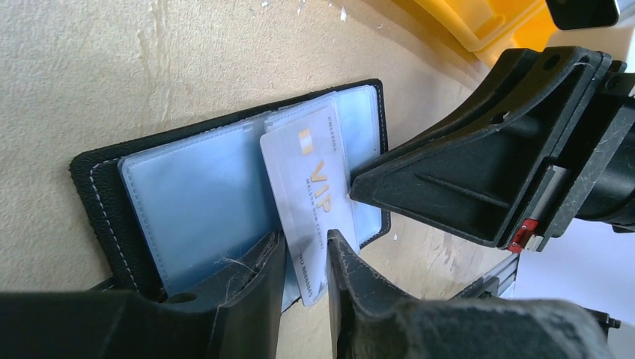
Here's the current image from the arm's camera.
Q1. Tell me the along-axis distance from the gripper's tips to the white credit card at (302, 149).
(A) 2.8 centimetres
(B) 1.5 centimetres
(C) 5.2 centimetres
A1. A

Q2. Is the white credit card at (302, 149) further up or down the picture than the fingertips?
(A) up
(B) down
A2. A

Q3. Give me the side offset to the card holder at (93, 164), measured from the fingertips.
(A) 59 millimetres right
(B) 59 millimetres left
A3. B

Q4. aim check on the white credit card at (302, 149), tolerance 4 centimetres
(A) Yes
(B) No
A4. A

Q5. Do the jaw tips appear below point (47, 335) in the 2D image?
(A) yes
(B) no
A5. B

